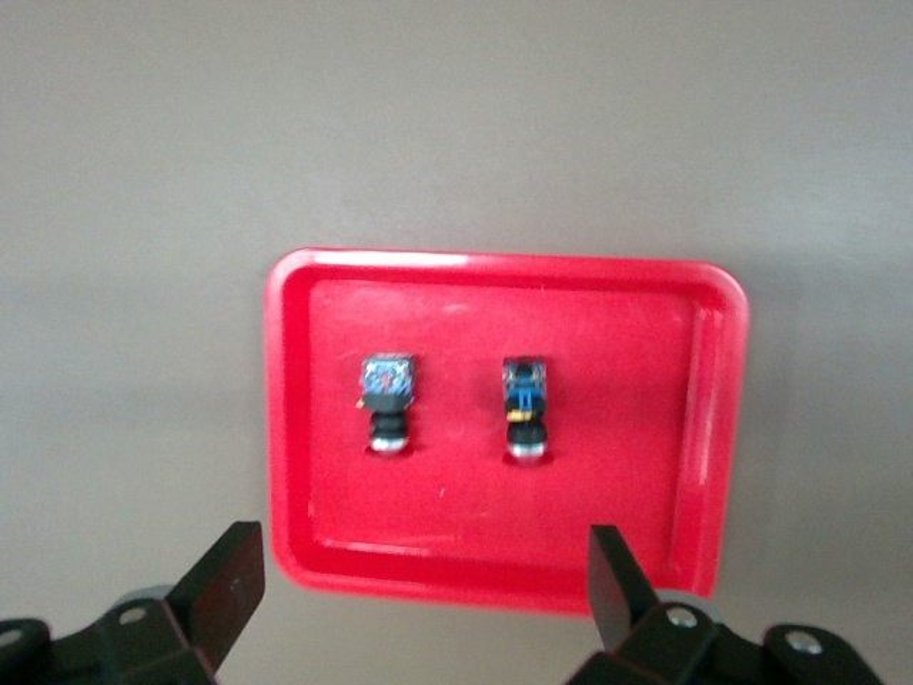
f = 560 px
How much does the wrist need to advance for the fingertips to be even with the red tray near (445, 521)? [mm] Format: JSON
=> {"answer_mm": 269}
